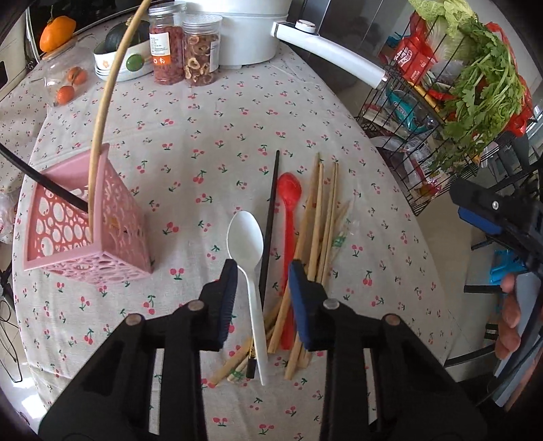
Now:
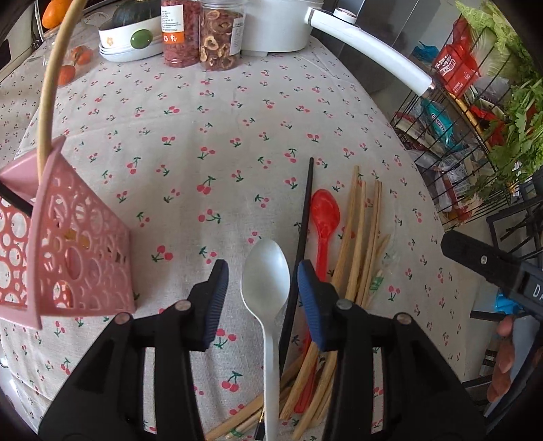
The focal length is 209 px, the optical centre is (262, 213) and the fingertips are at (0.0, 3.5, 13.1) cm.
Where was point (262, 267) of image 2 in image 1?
[243, 230]
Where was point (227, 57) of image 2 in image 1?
[207, 73]
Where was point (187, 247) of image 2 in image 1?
[189, 221]
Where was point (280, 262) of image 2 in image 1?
[256, 225]
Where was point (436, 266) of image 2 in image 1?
[398, 230]
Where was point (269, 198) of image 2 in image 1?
[247, 182]
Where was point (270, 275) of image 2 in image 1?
[250, 235]
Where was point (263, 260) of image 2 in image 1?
[244, 225]
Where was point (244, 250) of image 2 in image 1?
[231, 220]
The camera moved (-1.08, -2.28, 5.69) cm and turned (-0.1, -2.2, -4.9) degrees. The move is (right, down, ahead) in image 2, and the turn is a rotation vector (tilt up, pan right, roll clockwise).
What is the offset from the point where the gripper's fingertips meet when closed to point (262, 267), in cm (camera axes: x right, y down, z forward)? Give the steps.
Same point in image 1: (243, 230)
Lens distortion: small
Corrected for the turn = (243, 230) rotated by (0.1, 2.2, 4.9) degrees = (250, 228)
Parallax in y = 228 - 267 = -39 px
Pixels from centre = 228 - 213 = 15 px
Depth = (focal length * move down - pixels from centre * move ahead) / parallax = (209 * (-2.28) - 15 * 5.69) / (-39) = (-476.52 - 85.35) / (-39) = -561.87 / (-39) = 14.4 cm
Right of the camera = (x - centre x) * depth / focal length = (262 - 262) * 14.4 / 209 = 0.0 cm
Down from the camera = (y - centre y) * depth / focal length = (267 - 213) * 14.4 / 209 = 3.7 cm
Offset = (right, down, depth) - fingertips = (0.0, 3.7, 14.4) - (0.0, 3.5, 13.1) = (0.0, 0.2, 1.3) cm
Would closing now pinch that exact spot? maybe
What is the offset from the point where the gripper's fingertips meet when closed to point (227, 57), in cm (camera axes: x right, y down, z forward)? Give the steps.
Same point in image 1: (207, 73)
Lens distortion: too large to triangulate
Estimated depth: about 21.8 cm
Right of the camera: about -4.7 cm
Down from the camera: about -20.8 cm
Offset = (right, down, depth) - fingertips = (-4.7, -20.8, 21.8) - (0.0, 3.5, 13.1) = (-4.7, -24.3, 8.7) cm
Would closing now pinch that exact spot? no
